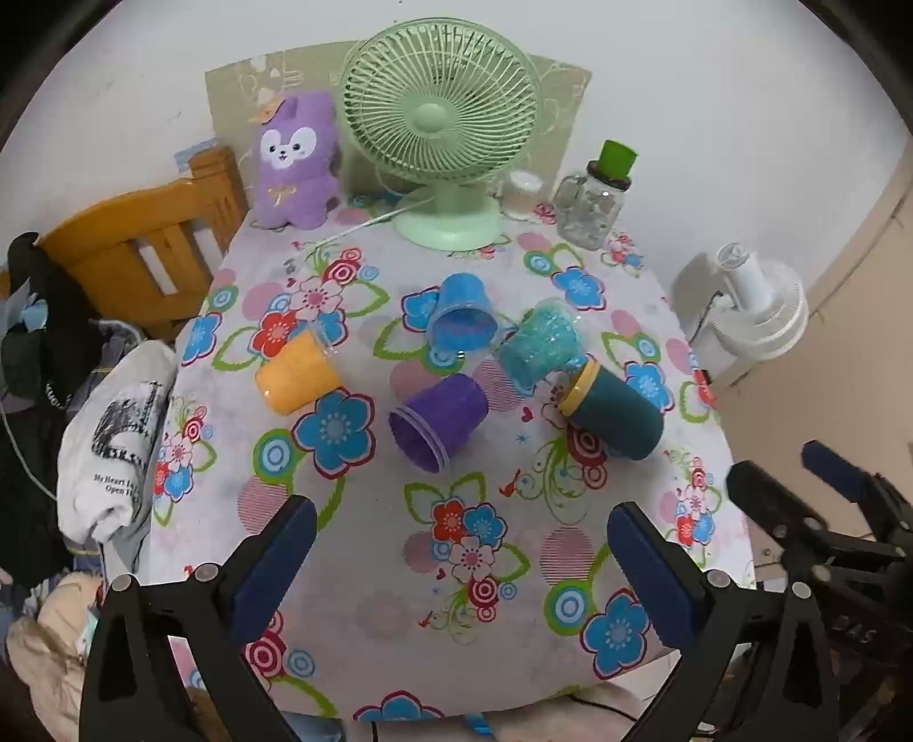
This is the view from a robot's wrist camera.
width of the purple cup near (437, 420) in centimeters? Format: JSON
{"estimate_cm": 5.9}

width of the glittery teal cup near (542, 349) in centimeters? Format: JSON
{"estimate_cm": 6.3}

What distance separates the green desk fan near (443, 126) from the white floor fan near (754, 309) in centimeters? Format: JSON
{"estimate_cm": 76.7}

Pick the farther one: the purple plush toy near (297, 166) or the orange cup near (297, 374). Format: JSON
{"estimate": "purple plush toy"}

